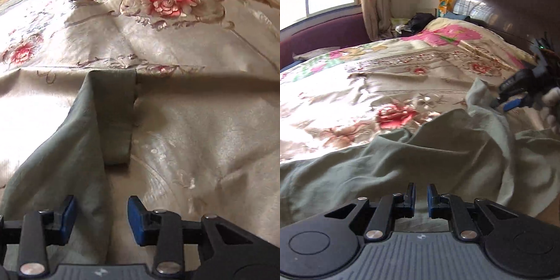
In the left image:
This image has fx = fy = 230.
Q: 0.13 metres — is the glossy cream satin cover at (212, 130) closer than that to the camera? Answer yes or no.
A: No
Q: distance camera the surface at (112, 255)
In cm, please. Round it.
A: Roughly 13 centimetres
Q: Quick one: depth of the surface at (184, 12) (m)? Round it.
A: Roughly 0.30 metres
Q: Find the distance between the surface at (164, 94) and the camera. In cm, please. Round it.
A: Roughly 22 centimetres
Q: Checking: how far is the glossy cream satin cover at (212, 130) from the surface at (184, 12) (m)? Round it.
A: Roughly 0.21 metres
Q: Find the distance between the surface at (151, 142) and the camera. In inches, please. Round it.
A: Roughly 8 inches
